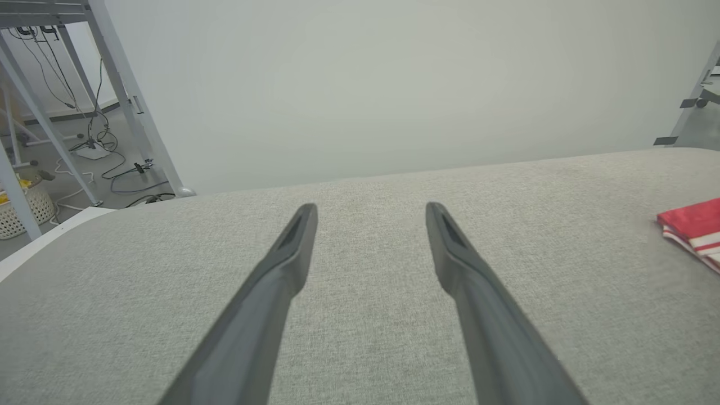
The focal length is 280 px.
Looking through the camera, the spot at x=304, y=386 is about 0.163 m away.
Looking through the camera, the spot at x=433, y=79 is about 0.538 m away.
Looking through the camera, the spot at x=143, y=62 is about 0.491 m away.
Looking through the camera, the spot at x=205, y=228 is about 0.306 m away.
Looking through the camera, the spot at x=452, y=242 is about 0.084 m away.
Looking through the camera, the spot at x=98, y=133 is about 1.793 m away.
